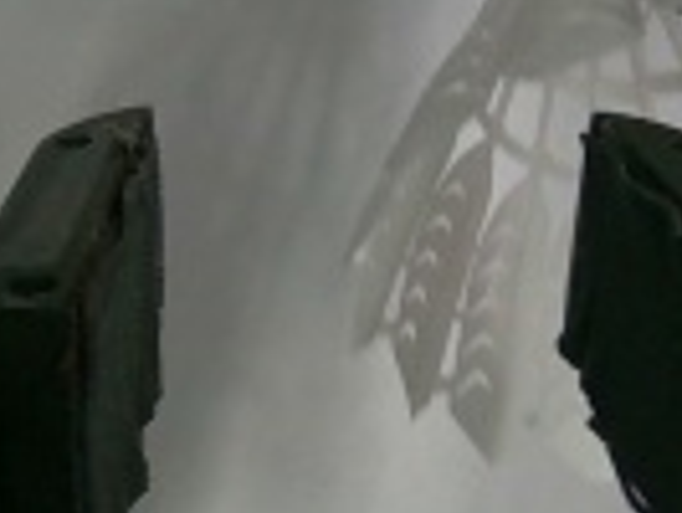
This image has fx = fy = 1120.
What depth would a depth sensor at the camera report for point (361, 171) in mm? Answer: 203
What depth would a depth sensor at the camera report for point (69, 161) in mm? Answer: 95
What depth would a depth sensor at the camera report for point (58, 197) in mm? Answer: 88
